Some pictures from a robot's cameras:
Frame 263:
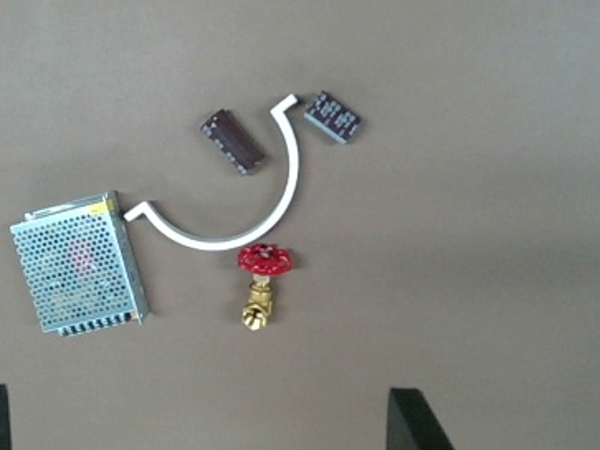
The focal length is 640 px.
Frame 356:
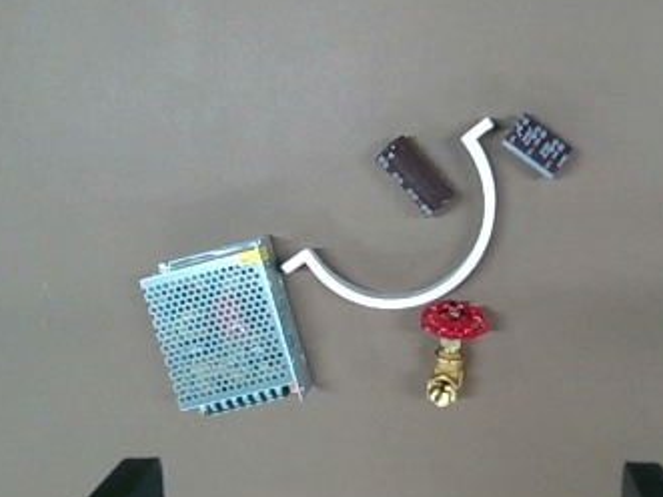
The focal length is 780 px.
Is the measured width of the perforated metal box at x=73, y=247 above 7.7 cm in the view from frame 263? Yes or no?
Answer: yes
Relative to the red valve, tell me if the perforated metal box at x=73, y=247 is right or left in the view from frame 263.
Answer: left
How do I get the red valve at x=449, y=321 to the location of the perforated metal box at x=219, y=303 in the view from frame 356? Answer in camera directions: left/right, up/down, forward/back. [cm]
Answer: left by 17.7 cm / up by 1.2 cm / forward by 0.8 cm
